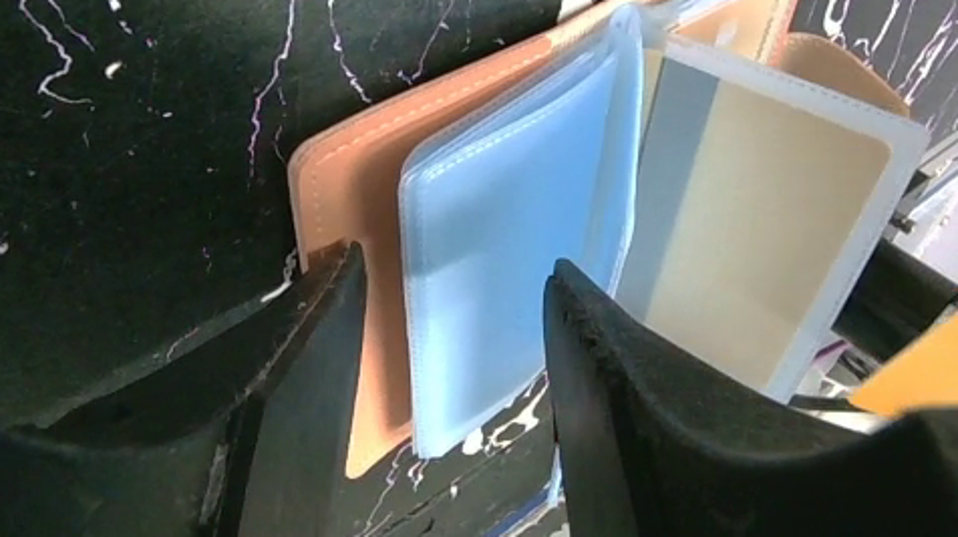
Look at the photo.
Input: Is the blue sleeve at pixel column 508, row 252 less than 40mm from where the fingers end? Write 1 for yes and 0 for no.
Output: 1
